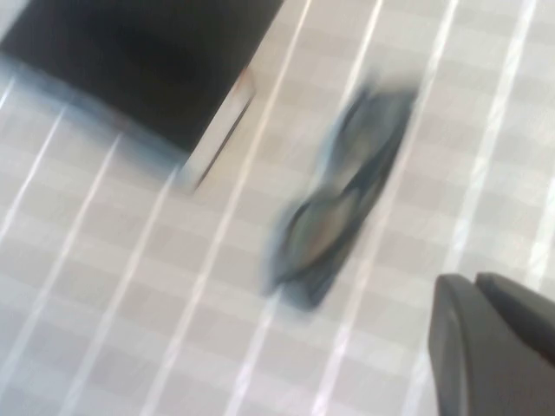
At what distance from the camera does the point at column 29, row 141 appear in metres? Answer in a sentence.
The point at column 29, row 141 is at a depth of 0.378m.

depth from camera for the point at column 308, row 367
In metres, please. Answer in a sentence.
From the lens, the point at column 308, row 367 is about 0.316m away.

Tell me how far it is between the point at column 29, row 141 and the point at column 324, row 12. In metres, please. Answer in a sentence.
Going straight from the point at column 29, row 141 to the point at column 324, row 12 covers 0.235m.

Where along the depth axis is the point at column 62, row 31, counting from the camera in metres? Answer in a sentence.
In camera coordinates, the point at column 62, row 31 has a depth of 0.371m.

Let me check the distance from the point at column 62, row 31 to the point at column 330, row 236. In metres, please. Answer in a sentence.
From the point at column 62, row 31 to the point at column 330, row 236 it is 0.237m.

